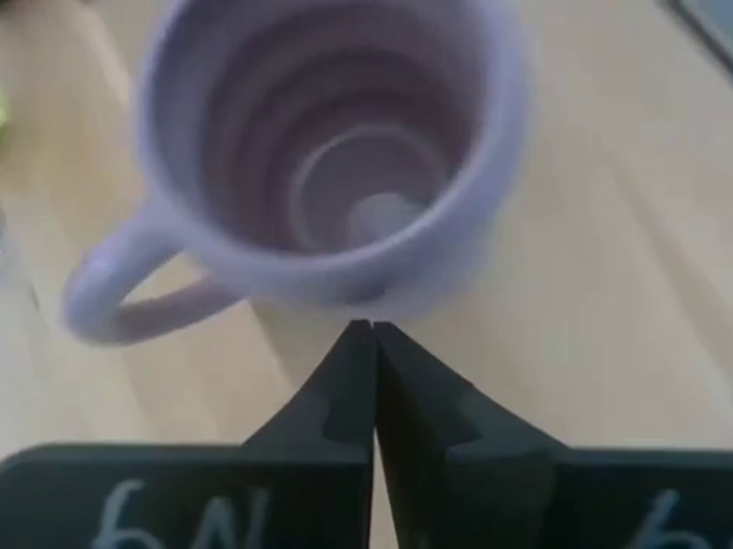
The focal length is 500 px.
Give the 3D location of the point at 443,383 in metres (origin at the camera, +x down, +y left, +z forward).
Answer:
(0.017, -0.012, 0.079)

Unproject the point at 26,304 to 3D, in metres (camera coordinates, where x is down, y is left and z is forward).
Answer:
(0.024, 0.274, 0.376)

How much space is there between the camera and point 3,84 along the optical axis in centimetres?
42.0

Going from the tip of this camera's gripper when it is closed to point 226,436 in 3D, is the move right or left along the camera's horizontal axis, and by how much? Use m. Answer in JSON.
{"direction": "left", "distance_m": 0.098}

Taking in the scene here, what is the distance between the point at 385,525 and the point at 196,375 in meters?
0.16

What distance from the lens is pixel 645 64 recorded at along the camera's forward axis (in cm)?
33.9

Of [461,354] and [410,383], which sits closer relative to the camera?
[410,383]

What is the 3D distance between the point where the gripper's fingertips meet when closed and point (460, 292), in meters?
0.23

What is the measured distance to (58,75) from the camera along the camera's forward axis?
0.41 meters

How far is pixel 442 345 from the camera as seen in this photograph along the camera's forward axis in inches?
13.03

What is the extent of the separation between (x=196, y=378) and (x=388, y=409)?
0.29 m

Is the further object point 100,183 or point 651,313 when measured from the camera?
point 100,183

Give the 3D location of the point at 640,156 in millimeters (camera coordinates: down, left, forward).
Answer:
(-76, -174, 332)

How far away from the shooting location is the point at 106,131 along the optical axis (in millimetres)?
395

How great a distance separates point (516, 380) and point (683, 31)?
25.0 cm

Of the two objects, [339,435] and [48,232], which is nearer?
[339,435]

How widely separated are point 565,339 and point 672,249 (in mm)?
85

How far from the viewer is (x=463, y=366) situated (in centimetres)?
32.7

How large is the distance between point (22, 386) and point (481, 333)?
349 millimetres

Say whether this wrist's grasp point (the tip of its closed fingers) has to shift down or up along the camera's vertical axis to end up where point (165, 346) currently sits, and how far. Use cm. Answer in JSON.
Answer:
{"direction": "down", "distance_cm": 3.5}

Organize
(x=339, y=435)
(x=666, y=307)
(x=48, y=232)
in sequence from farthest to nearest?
(x=48, y=232), (x=666, y=307), (x=339, y=435)

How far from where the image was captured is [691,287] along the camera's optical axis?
317 mm

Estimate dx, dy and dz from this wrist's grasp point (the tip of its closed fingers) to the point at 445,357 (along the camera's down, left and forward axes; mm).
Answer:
(36, -50, 220)

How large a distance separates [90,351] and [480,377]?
285 millimetres

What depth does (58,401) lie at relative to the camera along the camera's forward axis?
35.9cm

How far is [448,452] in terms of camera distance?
0.06 meters

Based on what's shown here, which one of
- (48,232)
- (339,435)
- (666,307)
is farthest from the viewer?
(48,232)
